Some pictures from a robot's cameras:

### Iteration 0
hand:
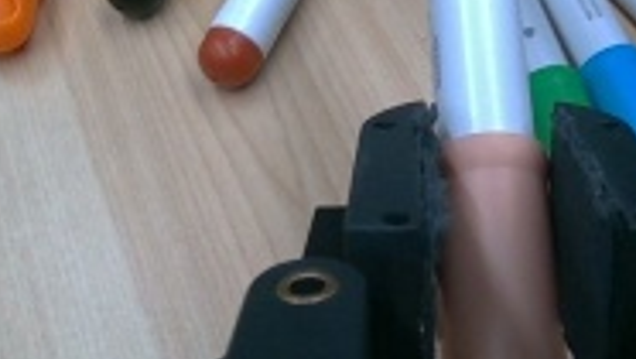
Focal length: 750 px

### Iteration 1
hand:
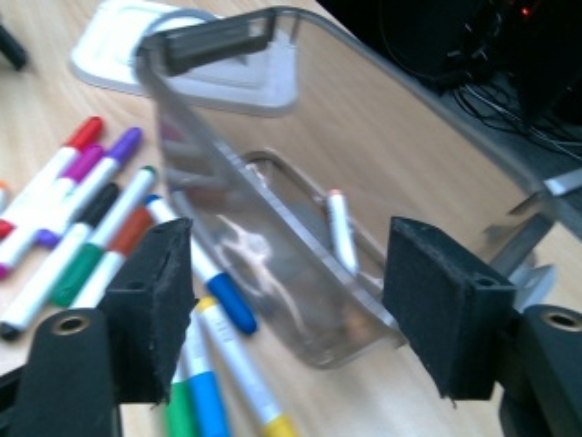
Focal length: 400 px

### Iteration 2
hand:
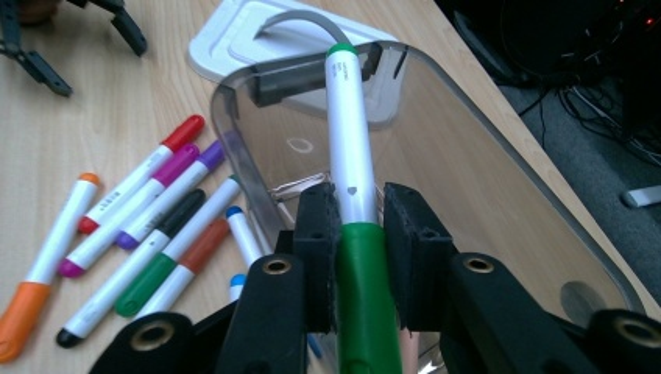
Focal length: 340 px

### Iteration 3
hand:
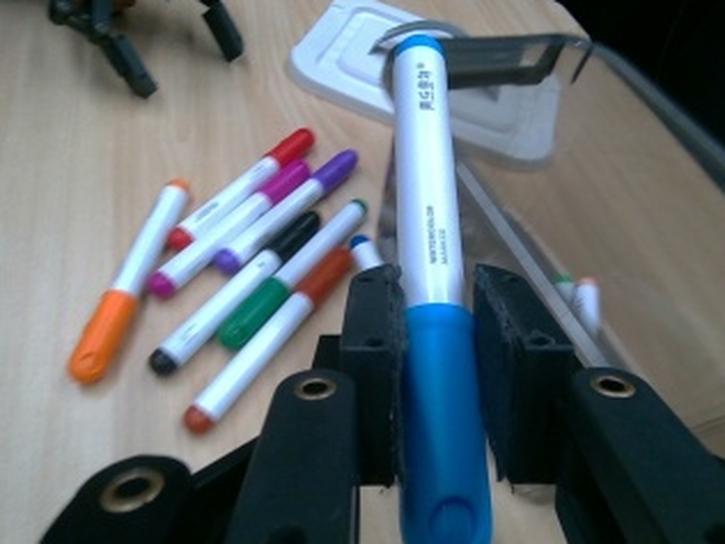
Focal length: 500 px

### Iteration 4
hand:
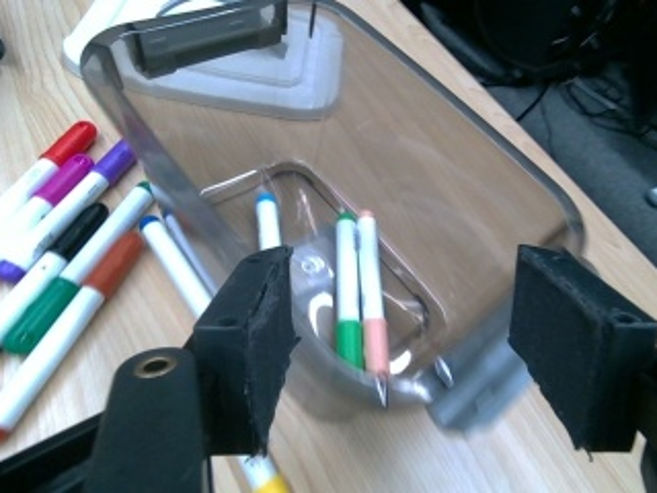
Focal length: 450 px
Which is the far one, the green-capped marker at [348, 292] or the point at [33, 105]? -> The point at [33, 105]
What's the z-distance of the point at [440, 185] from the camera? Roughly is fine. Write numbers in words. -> Three hundred three millimetres
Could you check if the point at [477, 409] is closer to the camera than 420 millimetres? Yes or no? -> Yes
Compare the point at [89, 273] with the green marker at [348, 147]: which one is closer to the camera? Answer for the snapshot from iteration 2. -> The green marker at [348, 147]
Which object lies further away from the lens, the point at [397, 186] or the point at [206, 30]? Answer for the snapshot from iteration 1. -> The point at [397, 186]
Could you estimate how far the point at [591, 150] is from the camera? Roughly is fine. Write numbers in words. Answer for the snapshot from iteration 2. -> One thousand five hundred four millimetres
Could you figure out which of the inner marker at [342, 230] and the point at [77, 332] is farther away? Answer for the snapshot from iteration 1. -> The inner marker at [342, 230]
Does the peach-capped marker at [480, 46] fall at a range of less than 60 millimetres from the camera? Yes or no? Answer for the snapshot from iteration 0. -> No
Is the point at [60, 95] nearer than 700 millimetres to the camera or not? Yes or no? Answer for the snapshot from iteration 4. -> Yes
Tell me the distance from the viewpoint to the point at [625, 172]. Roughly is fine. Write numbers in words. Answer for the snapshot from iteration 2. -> One thousand four hundred seventy-five millimetres
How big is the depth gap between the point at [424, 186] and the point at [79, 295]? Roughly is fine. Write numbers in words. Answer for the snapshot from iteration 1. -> Sixty-eight millimetres
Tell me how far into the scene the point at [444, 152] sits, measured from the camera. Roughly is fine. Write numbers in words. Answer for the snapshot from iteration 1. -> Two hundred ninety millimetres
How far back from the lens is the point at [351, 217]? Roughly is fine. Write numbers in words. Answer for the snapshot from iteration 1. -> Three hundred sixty-five millimetres
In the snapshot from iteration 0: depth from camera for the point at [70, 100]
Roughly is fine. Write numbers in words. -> One hundred ninety millimetres
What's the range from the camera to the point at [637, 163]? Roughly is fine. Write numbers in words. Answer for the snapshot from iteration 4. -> One thousand five hundred sixty-five millimetres
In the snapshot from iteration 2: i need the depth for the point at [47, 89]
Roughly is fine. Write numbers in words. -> Three hundred thirteen millimetres
